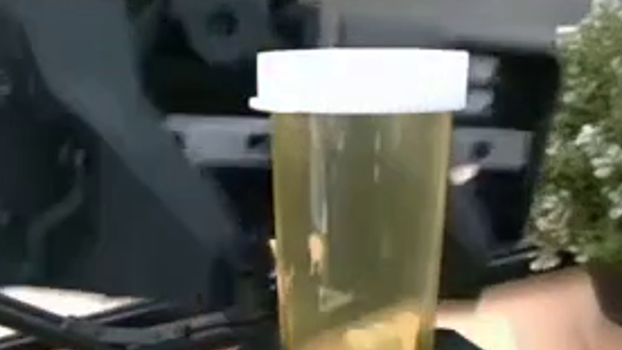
Q: What's the range from the camera to the white cap? Answer in a sentence.
A: Measured from the camera, the white cap is 7.8 centimetres away.
Q: Quick question, how long is the white cap? Answer in a sentence.
A: A ruler laid along the white cap would read about 2.4 centimetres.
